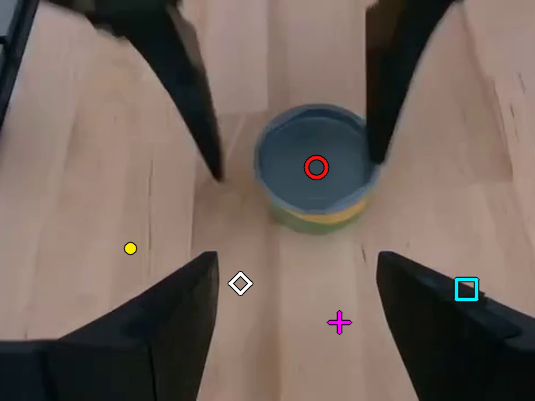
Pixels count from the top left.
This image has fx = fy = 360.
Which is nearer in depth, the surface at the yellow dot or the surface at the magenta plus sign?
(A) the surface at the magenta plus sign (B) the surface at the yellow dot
A
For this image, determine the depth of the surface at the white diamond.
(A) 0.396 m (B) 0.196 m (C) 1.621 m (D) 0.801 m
B
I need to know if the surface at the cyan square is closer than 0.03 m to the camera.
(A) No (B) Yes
A
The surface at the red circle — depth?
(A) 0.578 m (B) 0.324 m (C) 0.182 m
C
